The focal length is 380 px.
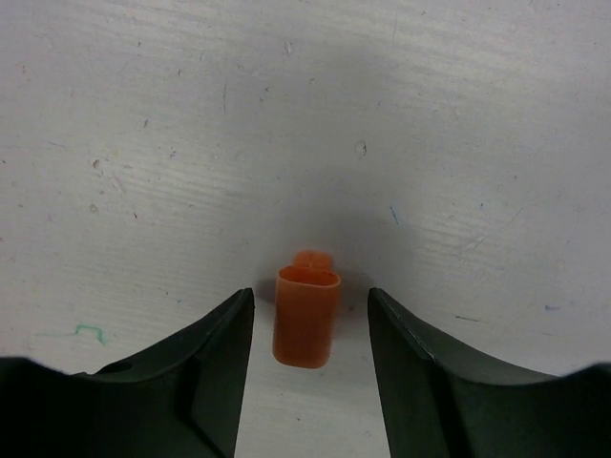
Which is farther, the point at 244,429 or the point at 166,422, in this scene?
the point at 244,429

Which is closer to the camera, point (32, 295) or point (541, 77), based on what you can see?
point (541, 77)

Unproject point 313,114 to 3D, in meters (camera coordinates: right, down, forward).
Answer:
(0.000, -0.042, 0.129)

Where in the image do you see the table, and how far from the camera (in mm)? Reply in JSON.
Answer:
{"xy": [143, 114], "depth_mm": 134}

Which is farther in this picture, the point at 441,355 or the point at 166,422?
the point at 441,355

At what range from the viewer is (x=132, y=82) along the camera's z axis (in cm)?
13.0

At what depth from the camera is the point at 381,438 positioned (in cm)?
18.3

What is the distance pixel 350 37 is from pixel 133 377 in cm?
11.2

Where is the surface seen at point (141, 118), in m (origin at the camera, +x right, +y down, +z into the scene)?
(-0.062, -0.042, 0.135)

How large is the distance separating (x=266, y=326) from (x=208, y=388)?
0.080 meters

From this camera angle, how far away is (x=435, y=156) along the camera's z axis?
0.429ft

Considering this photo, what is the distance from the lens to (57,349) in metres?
0.179

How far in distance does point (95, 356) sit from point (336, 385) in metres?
0.116

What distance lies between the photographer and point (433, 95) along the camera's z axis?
0.405 ft

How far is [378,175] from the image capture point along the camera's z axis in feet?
0.443

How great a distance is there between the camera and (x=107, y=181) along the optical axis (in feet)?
0.475

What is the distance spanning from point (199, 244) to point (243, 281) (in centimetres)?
2.3

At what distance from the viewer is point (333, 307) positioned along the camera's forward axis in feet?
0.461
